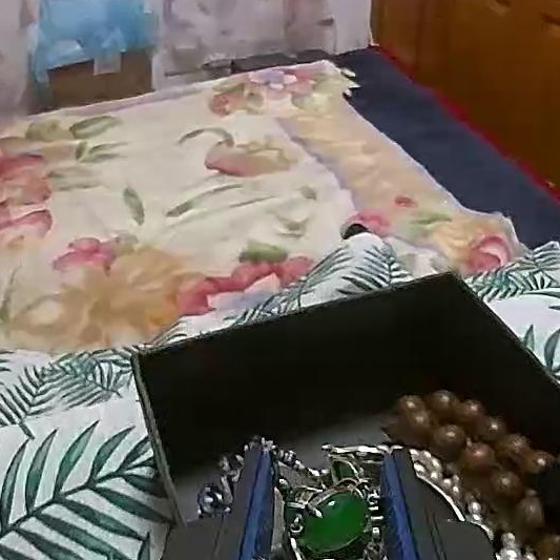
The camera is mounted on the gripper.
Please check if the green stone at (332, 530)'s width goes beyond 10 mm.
yes
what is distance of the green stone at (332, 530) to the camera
7.8 in
